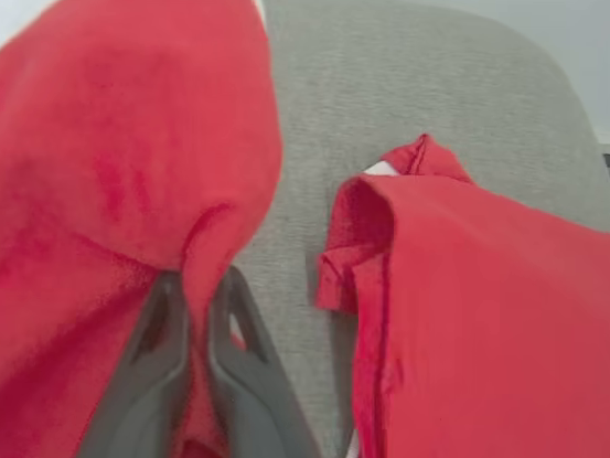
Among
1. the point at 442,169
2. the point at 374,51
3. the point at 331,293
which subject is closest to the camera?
the point at 331,293

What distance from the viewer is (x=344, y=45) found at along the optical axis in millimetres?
319

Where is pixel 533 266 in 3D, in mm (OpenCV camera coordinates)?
(95, 16, 244)

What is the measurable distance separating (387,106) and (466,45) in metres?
0.098

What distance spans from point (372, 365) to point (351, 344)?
25 mm

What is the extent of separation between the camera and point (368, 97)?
11.99 inches

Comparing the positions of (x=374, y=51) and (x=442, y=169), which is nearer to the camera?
(x=442, y=169)

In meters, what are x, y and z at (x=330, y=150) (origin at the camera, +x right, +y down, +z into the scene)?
(0.012, -0.038, 0.274)

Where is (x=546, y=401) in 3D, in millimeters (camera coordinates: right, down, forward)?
(95, 69, 226)

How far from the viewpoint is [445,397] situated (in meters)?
0.210

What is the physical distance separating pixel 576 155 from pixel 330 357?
0.750 ft

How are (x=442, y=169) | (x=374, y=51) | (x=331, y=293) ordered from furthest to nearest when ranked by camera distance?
(x=374, y=51), (x=442, y=169), (x=331, y=293)

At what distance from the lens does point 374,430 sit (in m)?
0.202

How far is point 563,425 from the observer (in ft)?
0.739

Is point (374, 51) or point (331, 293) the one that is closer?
point (331, 293)

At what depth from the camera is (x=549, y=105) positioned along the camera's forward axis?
0.376m

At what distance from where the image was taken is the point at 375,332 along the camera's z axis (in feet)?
0.686

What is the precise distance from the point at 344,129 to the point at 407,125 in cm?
4.1

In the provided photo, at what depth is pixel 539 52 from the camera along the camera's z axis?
15.95 inches

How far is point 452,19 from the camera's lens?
0.381 meters

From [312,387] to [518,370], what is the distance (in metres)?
0.082

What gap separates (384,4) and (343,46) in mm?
61
